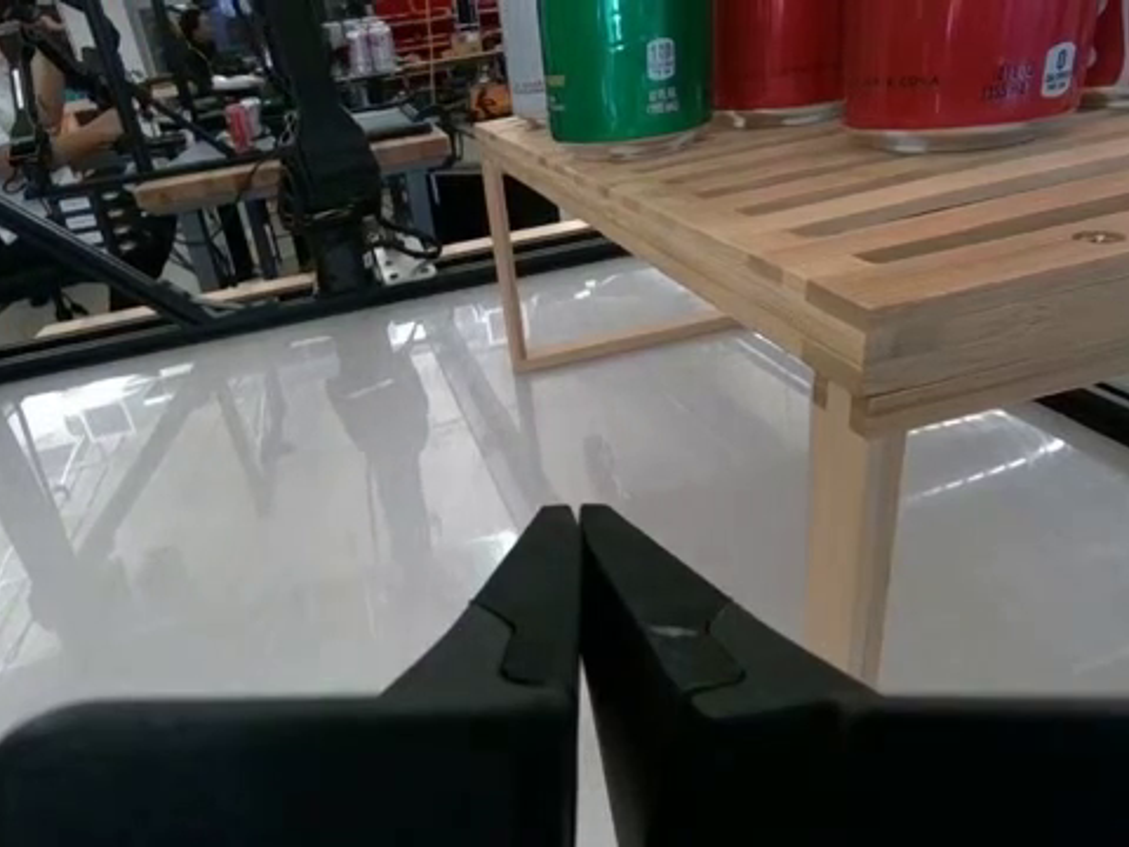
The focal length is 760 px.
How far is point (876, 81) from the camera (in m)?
0.226
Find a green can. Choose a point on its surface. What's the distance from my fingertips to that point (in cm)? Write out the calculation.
Where the fingertips would meet: pixel (581, 552), depth ≈ 10.9 cm
Green can: pixel (626, 45), depth ≈ 27.2 cm
Forward = object depth - fingertip depth = 27.2 - 10.9 = 16.3 cm
Right of the fingertips ≈ 3.2 cm
Down from the fingertips ≈ -15.4 cm
Straight-line distance = √(forward² + right² + down²) = √(16.3² + 3.2² + (-15.4)²) = 22.7 cm
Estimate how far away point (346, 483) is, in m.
0.452
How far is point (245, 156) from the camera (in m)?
2.159
